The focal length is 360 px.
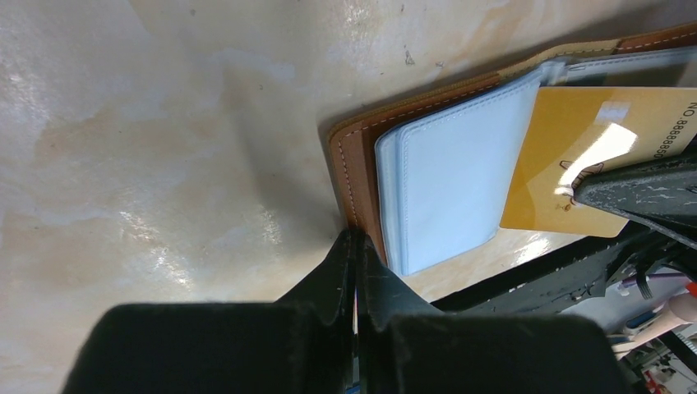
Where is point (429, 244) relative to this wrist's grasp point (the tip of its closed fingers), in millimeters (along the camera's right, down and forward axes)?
(34, 2, 11)

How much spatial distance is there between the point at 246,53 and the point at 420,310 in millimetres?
72

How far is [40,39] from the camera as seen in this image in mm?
67

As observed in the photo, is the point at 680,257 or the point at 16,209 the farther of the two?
the point at 680,257

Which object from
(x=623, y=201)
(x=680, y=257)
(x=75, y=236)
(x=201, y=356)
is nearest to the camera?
(x=201, y=356)

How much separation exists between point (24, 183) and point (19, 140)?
0.041 ft

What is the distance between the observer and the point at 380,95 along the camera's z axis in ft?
0.350

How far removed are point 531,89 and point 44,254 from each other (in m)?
0.157

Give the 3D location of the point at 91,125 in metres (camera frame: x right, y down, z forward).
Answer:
(-0.061, -0.017, 0.081)

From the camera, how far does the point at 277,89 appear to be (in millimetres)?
93

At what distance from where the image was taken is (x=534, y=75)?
115mm

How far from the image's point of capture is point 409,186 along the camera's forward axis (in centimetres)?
12.8

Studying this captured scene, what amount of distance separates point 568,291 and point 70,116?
15.41 inches

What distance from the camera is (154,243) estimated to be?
112mm

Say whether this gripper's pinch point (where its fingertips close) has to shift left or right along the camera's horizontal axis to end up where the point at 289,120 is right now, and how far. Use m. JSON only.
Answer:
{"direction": "left", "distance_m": 0.018}

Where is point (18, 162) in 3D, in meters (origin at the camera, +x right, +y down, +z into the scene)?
(-0.077, -0.008, 0.081)

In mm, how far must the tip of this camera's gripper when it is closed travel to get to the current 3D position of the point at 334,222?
15

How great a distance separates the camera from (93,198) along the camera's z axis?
0.094 m

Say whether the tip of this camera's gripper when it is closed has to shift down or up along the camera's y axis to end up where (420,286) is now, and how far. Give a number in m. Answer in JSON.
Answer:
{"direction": "down", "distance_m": 0.035}

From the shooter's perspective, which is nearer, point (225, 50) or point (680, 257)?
point (225, 50)

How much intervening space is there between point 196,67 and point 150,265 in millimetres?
72

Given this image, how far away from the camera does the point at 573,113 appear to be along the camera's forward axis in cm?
12.4

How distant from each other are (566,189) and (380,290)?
0.110m

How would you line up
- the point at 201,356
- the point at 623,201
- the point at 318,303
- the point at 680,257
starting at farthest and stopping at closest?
1. the point at 680,257
2. the point at 623,201
3. the point at 318,303
4. the point at 201,356

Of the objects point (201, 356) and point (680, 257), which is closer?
point (201, 356)

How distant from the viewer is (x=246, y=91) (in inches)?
3.55

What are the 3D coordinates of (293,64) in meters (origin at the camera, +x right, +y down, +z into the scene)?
(-0.016, -0.034, 0.090)
